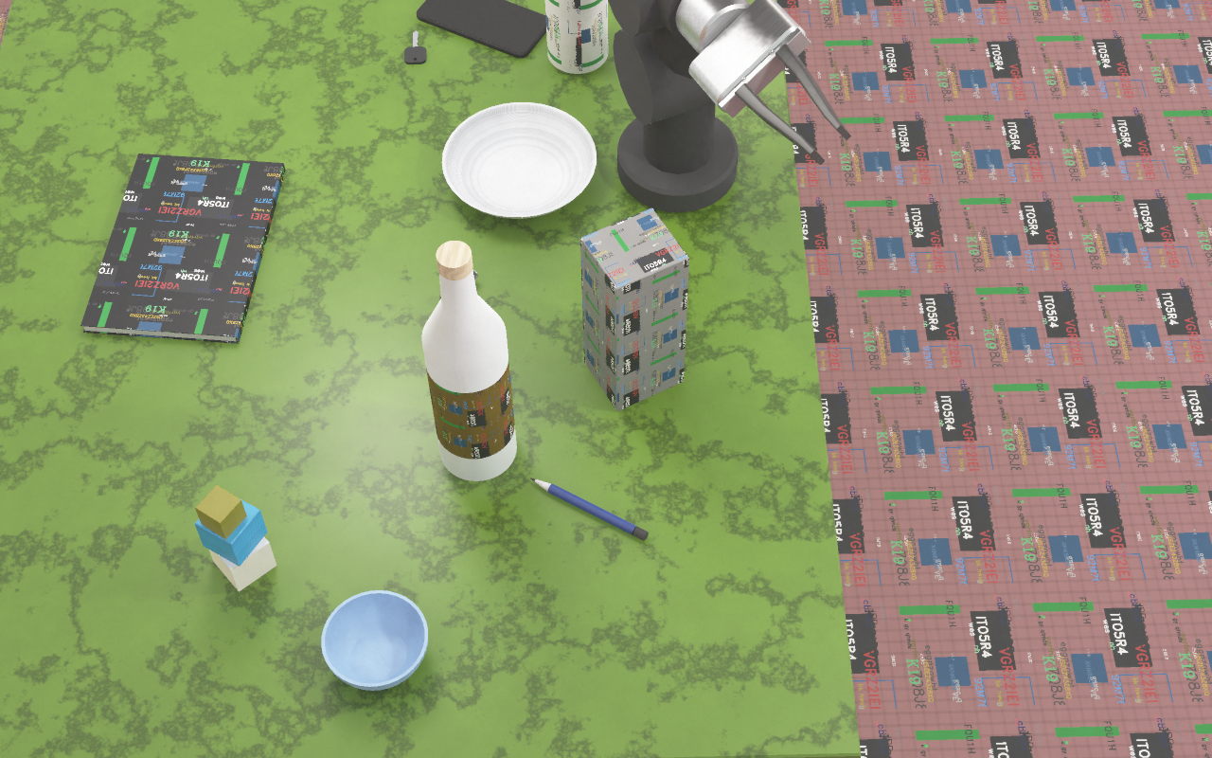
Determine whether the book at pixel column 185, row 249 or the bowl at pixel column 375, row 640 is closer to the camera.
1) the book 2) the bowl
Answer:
2
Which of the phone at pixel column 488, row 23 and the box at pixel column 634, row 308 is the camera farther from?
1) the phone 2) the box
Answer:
1
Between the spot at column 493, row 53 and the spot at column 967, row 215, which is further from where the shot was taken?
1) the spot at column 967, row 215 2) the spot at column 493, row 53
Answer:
1
